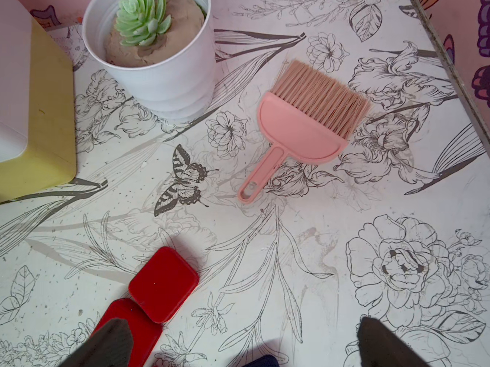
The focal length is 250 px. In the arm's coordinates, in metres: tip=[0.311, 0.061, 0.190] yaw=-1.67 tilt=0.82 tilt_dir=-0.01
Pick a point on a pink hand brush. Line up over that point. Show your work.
Pink hand brush: at (309, 114)
Spot straight below the gripper: (261, 306)
Offset right in the image ≈ 0.065 m
Offset up in the image ≈ 0.211 m
Image right, in the arm's axes = (cos(yaw), sin(yaw)) = (cos(-1.67), sin(-1.67)) = (-0.099, -0.995)
Image up, in the arm's axes = (-sin(yaw), cos(yaw)) = (0.995, -0.099)
Move = offset right × image right + offset up × image up = 0.065 × (-0.099, -0.995) + 0.211 × (0.995, -0.099) = (0.204, -0.086) m
Target = tip + move = (0.311, 0.061) + (0.204, -0.086) = (0.515, -0.025) m
Distance to move = √(0.204² + (-0.086)²) = 0.221 m
Lined up already (within 0.02 m)? 0.221 ≥ 0.02, so no
